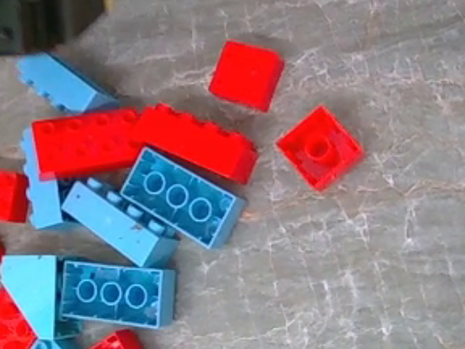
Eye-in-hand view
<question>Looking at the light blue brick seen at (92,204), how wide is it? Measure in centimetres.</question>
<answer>About 2.4 centimetres.</answer>
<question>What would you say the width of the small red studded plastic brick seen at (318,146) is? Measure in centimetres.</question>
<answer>Maybe 3.1 centimetres.</answer>
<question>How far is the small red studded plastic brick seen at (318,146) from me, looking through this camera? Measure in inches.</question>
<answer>Its depth is about 13.0 inches.</answer>
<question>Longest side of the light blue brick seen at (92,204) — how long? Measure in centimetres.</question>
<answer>close to 6.8 centimetres</answer>
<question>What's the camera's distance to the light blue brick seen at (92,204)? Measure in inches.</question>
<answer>14.3 inches.</answer>
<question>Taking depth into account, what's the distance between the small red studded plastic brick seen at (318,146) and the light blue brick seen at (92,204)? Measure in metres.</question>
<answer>Roughly 0.130 metres.</answer>
